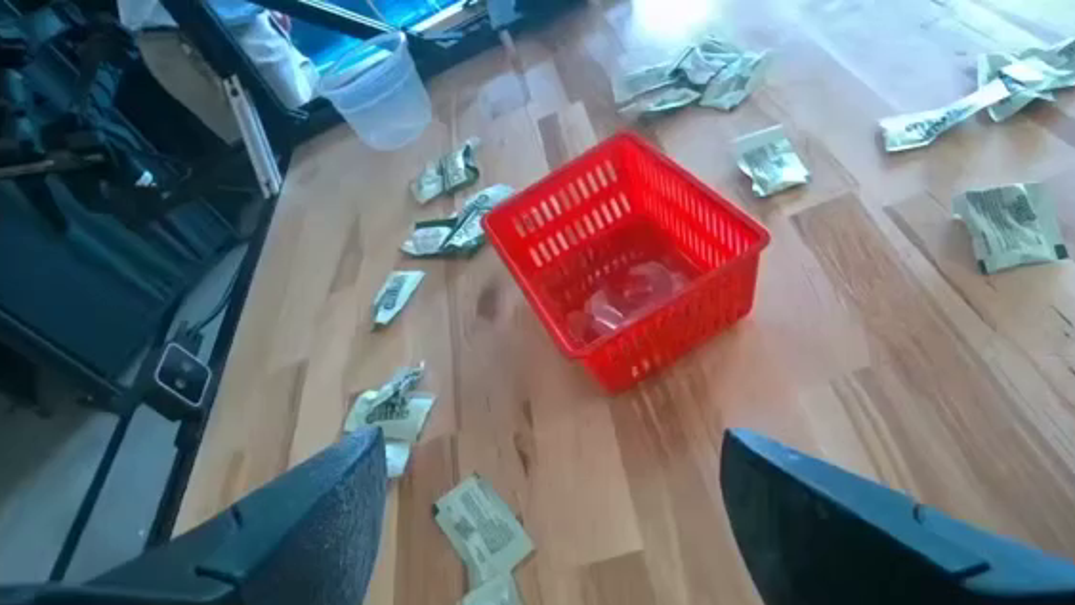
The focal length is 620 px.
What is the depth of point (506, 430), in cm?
36.3
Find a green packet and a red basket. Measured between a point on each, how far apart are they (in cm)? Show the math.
Green packet: pixel (1009, 212), depth ≈ 29.6 cm
Red basket: pixel (617, 212), depth ≈ 42.5 cm
Gap in the image plane ≈ 16.8 cm
Depth gap = 42.5 − 29.6 = 12.9 cm
Distance = √(gap in the image plane² + depth gap²) = √(16.8² + 12.9²) = 21.2 cm
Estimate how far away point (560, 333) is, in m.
0.314
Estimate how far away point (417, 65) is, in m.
0.757
